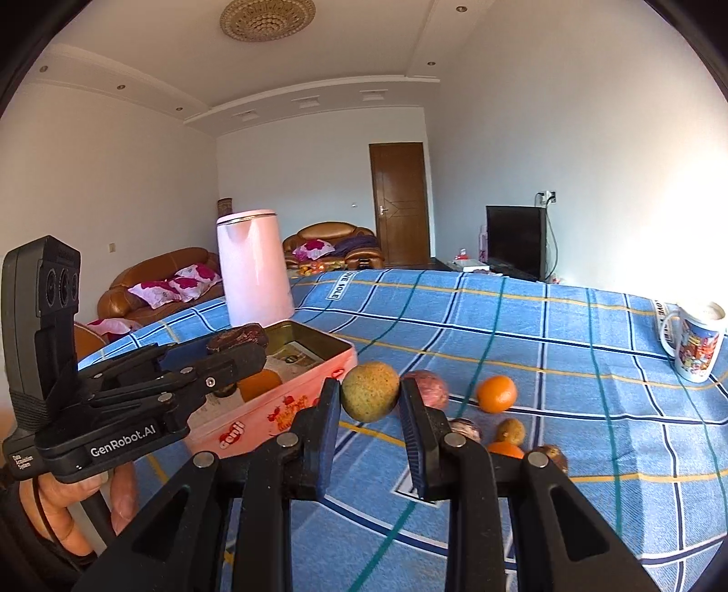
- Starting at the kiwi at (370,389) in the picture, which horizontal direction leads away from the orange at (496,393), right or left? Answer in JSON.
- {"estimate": "left"}
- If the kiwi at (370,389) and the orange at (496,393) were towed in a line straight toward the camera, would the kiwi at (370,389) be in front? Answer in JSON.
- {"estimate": "yes"}
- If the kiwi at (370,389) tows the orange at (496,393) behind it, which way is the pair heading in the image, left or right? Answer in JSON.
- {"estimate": "left"}
